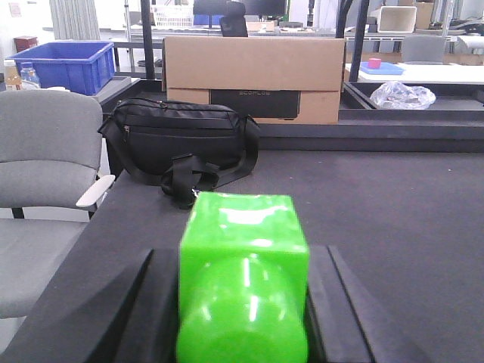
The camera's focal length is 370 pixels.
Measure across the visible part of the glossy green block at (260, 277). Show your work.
Real size ~ 2.9 cm
Edge pixels: (179, 277), (307, 278)
Size in pixels = sqrt((307 - 179)**2 + (278 - 277)**2) = 128 px
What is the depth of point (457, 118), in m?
1.242
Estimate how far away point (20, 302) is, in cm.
101.3
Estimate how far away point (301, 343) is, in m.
0.075
